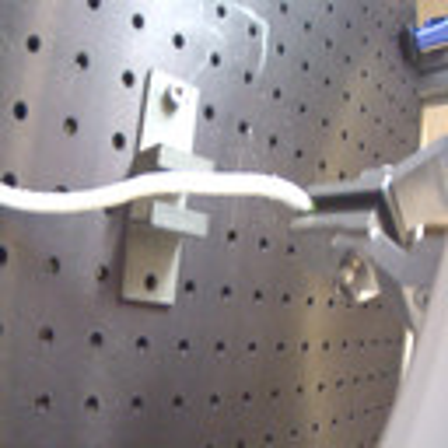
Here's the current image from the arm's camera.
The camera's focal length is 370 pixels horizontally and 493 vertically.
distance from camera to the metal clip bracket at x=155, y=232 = 17.9 centimetres
